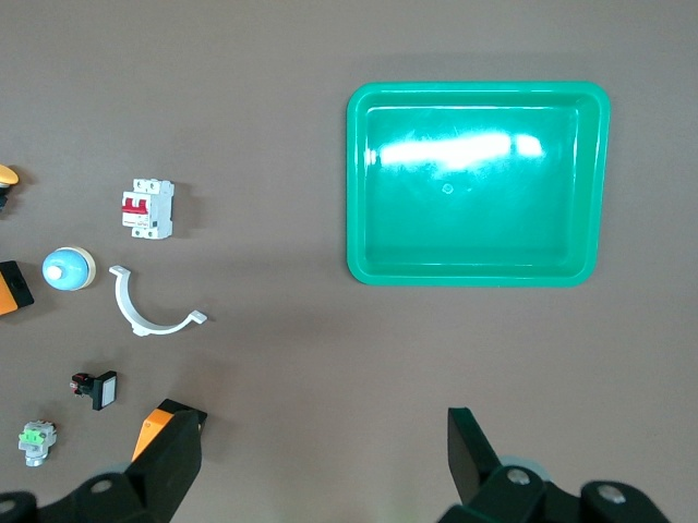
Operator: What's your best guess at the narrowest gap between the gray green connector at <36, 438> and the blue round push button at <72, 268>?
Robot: 23 cm
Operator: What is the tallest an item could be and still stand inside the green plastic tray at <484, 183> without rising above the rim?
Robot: 3 cm
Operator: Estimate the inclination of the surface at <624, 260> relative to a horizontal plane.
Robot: 0°
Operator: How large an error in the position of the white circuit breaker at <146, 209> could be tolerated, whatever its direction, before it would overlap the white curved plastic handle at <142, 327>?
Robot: 7 cm
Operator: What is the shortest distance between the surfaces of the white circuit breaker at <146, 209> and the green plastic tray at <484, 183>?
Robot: 24 cm
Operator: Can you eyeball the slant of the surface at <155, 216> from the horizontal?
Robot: 87°
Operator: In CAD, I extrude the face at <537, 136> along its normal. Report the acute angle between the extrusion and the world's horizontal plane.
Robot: 89°
